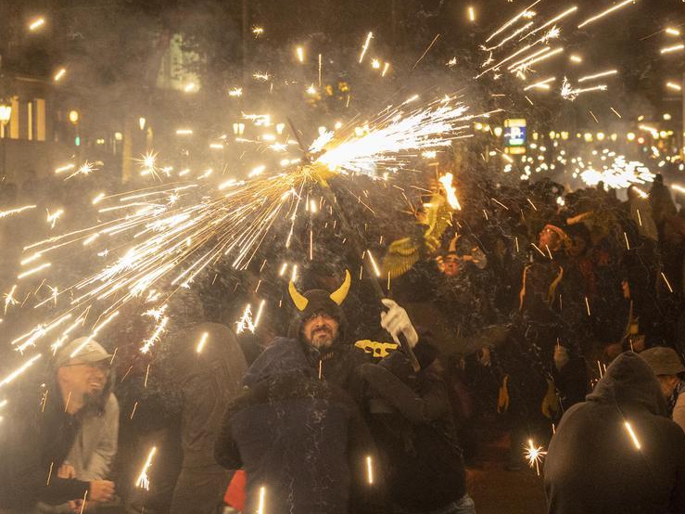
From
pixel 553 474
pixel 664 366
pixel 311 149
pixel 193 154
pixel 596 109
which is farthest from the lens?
pixel 193 154

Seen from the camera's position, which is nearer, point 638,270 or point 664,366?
point 664,366

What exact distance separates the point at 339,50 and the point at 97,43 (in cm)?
651

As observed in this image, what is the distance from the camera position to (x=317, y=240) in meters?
9.75

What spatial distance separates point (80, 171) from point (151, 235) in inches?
183

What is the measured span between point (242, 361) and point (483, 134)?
22.7 ft

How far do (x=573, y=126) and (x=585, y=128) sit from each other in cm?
207

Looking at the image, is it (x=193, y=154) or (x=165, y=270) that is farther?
(x=193, y=154)

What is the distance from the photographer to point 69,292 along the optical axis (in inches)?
383

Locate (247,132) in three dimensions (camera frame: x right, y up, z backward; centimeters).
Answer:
(-166, 219, -2269)

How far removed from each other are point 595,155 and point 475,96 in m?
25.3

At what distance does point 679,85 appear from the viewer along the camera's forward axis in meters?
26.6

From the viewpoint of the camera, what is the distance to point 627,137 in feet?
163

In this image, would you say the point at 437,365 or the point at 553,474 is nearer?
the point at 553,474

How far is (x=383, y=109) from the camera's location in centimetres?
1020

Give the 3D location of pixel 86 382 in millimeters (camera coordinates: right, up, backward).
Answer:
(-1216, -597, -6170)

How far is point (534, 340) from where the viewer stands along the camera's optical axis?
10.1 metres

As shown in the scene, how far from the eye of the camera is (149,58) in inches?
1096

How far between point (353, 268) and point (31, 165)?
3836 centimetres

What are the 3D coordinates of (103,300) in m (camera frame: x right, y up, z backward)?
(-1.72, -0.31, -9.32)

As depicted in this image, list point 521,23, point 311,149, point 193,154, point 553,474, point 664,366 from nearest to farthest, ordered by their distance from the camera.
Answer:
point 553,474 < point 664,366 < point 311,149 < point 521,23 < point 193,154

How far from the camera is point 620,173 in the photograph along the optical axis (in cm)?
1948

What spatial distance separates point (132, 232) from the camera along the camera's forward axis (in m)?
11.0
